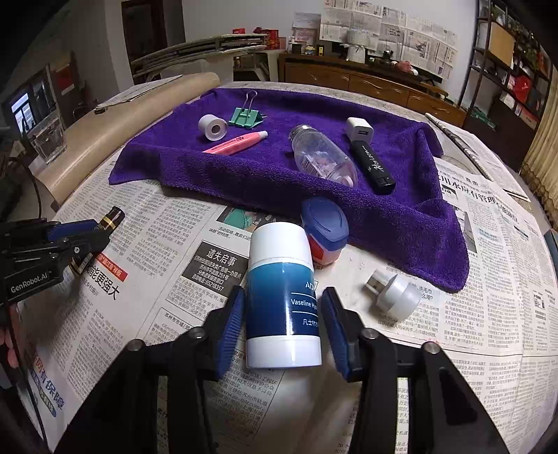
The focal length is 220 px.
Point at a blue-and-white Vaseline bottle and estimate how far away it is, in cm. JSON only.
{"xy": [283, 297], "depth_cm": 9.6}
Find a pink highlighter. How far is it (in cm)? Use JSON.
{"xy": [237, 143], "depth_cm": 20.9}
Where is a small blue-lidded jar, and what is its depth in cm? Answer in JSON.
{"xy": [324, 231], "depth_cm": 11.7}
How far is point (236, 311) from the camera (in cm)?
10.1
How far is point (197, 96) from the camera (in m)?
0.41
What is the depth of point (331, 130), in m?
0.25
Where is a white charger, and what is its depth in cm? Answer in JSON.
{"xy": [359, 127], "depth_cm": 21.4}
